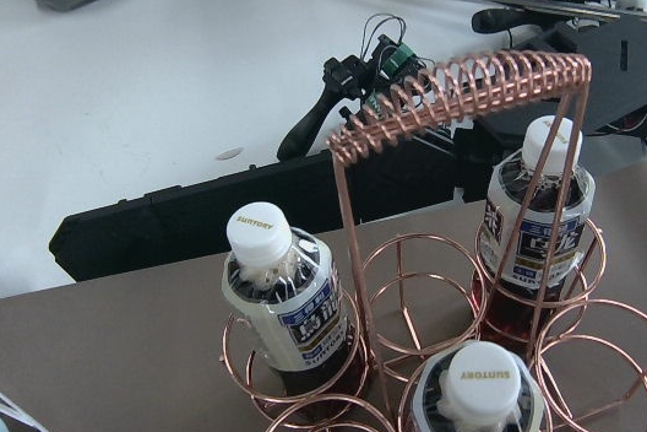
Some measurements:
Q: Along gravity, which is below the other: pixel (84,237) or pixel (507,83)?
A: It's pixel (84,237).
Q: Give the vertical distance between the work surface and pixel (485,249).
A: It's 11.9 cm up.
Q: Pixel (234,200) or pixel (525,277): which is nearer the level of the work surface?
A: It's pixel (234,200).
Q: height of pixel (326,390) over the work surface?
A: It's 7.3 cm up.
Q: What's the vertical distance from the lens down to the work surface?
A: It's 45.0 cm up.
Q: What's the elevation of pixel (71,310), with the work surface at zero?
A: It's 0.0 cm up.
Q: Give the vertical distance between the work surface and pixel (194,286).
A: Its height is 0.0 cm.
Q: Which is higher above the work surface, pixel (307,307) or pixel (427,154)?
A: It's pixel (307,307).
